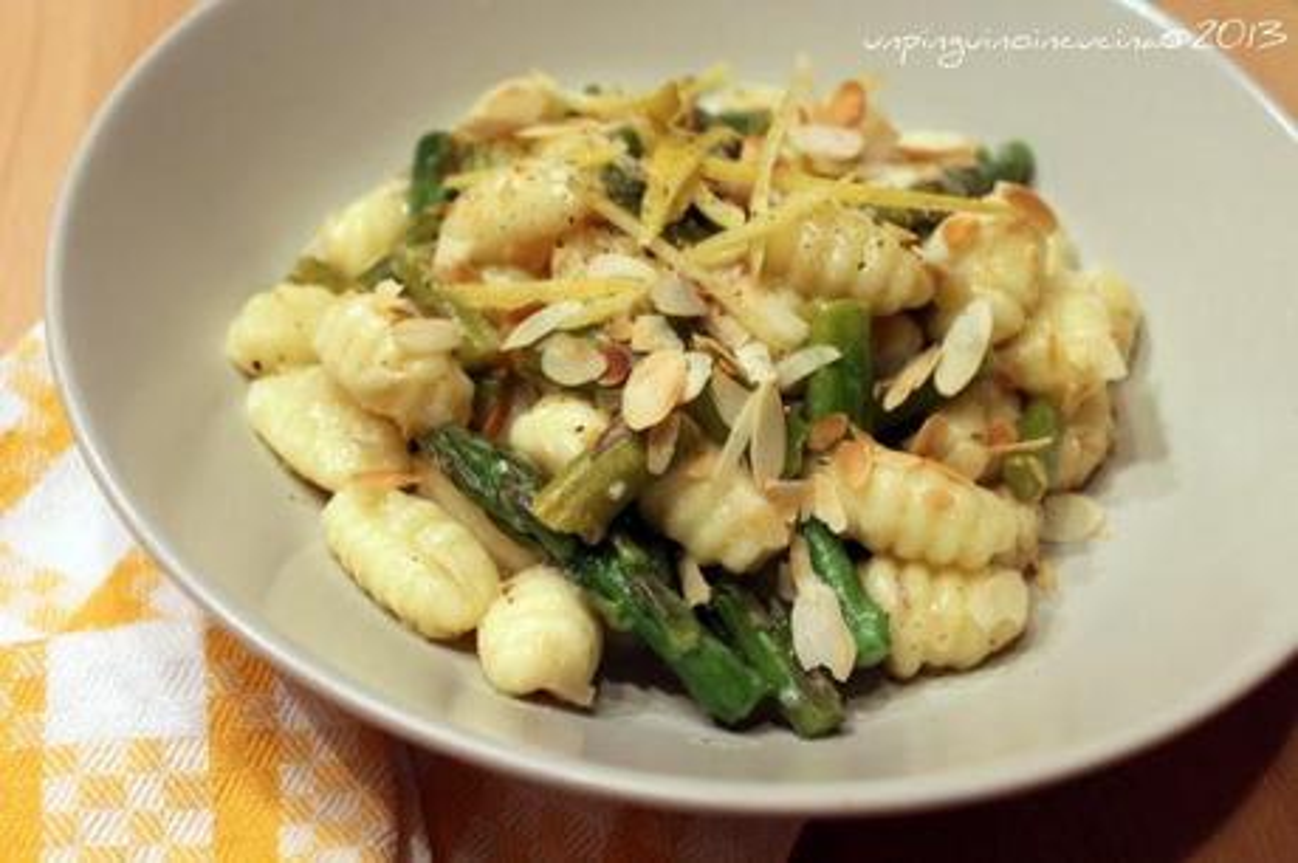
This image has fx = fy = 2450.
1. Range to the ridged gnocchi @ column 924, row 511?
About 35.9 centimeters from the camera.
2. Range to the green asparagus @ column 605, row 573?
About 36.2 centimeters from the camera.
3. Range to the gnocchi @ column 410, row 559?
About 35.8 centimeters from the camera.
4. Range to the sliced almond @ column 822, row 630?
About 35.7 centimeters from the camera.
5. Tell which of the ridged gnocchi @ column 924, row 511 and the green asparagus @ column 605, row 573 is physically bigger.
The green asparagus.
